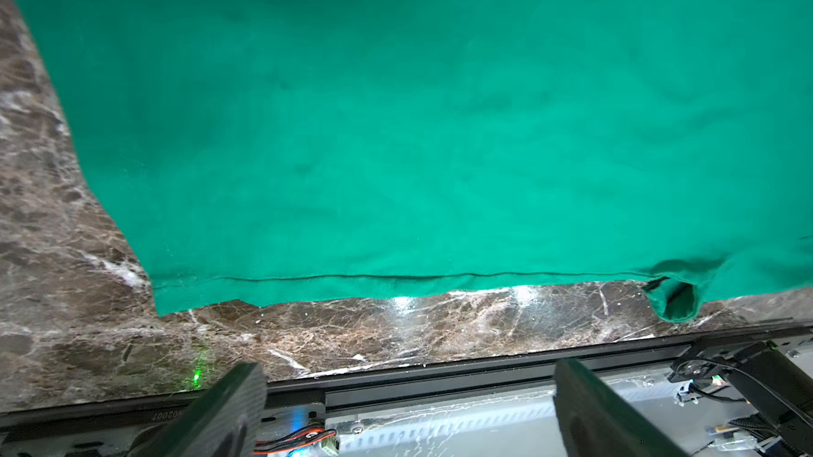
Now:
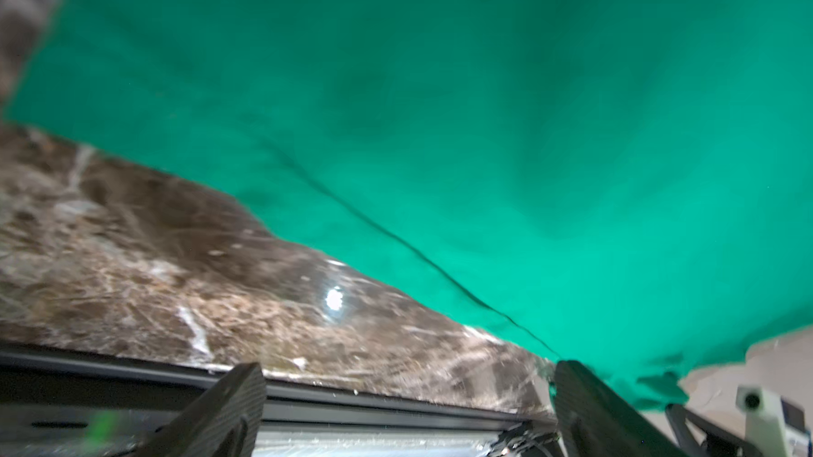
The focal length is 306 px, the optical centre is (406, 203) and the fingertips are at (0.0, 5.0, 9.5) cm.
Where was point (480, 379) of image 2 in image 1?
[537, 322]
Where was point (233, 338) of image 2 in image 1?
[307, 356]
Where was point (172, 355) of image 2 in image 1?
[290, 374]
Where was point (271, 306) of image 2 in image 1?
[307, 333]
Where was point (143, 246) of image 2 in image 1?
[232, 331]
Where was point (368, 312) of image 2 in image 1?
[362, 314]
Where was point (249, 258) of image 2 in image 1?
[272, 317]
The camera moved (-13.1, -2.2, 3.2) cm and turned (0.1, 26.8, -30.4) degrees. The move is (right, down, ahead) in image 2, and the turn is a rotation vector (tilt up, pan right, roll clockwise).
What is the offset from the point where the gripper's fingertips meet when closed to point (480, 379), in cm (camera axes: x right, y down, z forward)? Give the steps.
In image 1: (537, 322)
Lens distortion: small
Without the rotation = (537, 322) rotated by (-0.1, -26.8, 30.4) degrees = (319, 330)
Parallax in x = 319 - 480 = -161 px
Pixels from centre = 319 - 406 = -87 px
Depth = (focal length * move right - pixels from centre * move ahead) / parallax = (306 * (-13.1) - (-87) * 3.2) / (-161) = (-4008.6 - (-278.4)) / (-161) = -3730.2 / (-161) = 23.2 cm
Right of the camera ~ 5.6 cm
Down from the camera ~ 12.5 cm
From the fingertips = (right, down, depth) - fingertips = (5.6, 12.5, 23.2) - (0.0, 5.0, 9.5) = (5.6, 7.5, 13.7) cm
If I closed now, would that point be between the fingertips? no
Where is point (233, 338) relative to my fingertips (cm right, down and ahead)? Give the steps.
In image 1: (307, 356)
Lens distortion: small
Without the rotation = (307, 356) rotated by (-0.1, -26.8, 30.4) degrees = (2, 272)
Parallax in x = 2 - 233 = -231 px
Pixels from centre = 2 - 406 = -404 px
Depth = (focal length * move right - pixels from centre * move ahead) / parallax = (306 * (-13.1) - (-404) * 3.2) / (-231) = (-4008.6 - (-1292.8)) / (-231) = -2715.8 / (-231) = 11.8 cm
Right of the camera ~ -6.7 cm
Down from the camera ~ 4.9 cm
From the fingertips = (right, down, depth) - fingertips = (-6.7, 4.9, 11.8) - (0.0, 5.0, 9.5) = (-6.7, -0.1, 2.3) cm
If I closed now, would that point be between the fingertips? no
